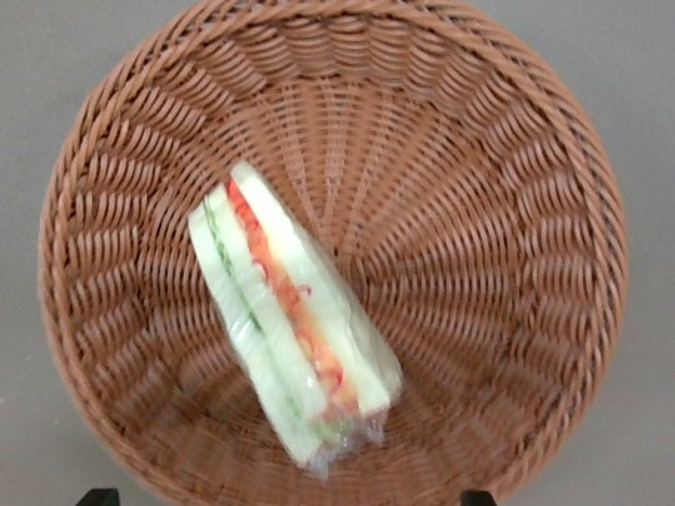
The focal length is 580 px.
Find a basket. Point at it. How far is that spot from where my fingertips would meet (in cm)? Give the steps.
Where the fingertips would meet: at (295, 499), depth: about 16.3 cm
Basket: at (414, 135), depth: about 31.0 cm
Ahead = object depth - fingertip depth = 31.0 - 16.3 = 14.7 cm
Right of the fingertips: about 5.3 cm
Down from the fingertips: about -14.9 cm
Total distance = sqrt(ahead^2 + right^2 + down^2) = sqrt(14.7^2 + 5.3^2 + (-14.9)^2) = 21.6 cm
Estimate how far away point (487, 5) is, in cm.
30.5
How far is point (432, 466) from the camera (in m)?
0.34
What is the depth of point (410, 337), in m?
0.34
